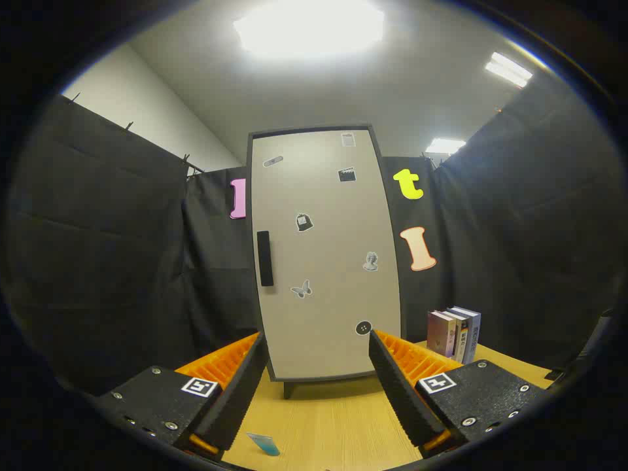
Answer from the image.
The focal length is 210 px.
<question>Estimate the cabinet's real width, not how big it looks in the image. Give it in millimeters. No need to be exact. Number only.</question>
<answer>340</answer>
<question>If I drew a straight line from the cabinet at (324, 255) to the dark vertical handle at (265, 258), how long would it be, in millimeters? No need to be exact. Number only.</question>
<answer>143</answer>
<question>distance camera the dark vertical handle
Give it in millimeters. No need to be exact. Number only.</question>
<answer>498</answer>
